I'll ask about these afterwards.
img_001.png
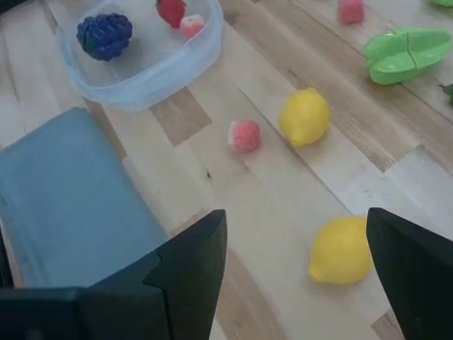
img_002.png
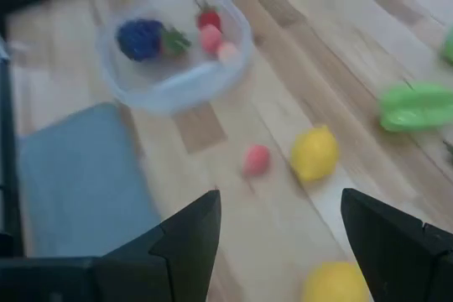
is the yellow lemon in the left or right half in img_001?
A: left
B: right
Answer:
B: right
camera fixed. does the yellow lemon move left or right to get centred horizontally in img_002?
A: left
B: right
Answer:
A: left
